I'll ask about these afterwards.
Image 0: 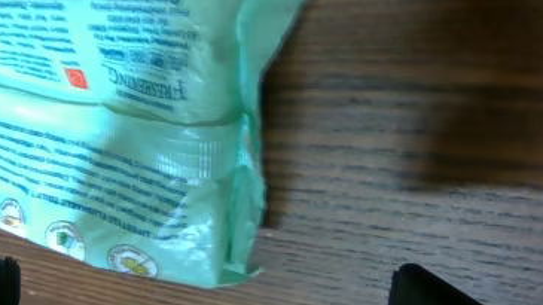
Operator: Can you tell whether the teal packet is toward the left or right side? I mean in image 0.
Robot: left
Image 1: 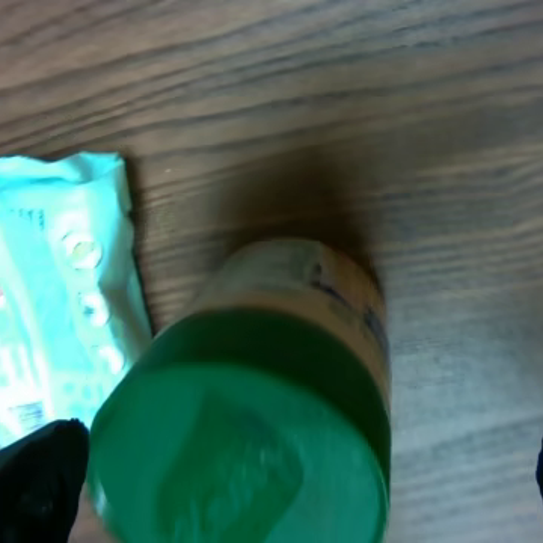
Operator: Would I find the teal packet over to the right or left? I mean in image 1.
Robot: left
